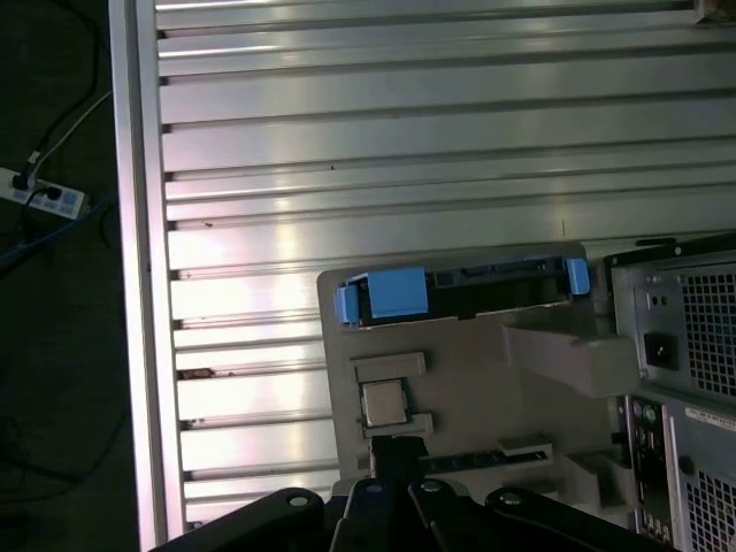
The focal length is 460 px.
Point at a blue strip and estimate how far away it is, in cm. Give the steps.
Location: (579, 276)
Opposite edges: (575, 259), (581, 294)
Apparent size = √((581 − 575)² + (294 − 259)²) = 36 px
Real size ≈ 1.6 cm
Distance from the camera = focal length × real size / apparent size = 460 × 1.6 / 36 = 20.4 cm
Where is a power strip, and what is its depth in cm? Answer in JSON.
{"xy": [70, 206], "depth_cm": 117.2}
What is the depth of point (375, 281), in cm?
20.7
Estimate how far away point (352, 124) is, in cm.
37.4
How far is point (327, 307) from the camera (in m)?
0.358
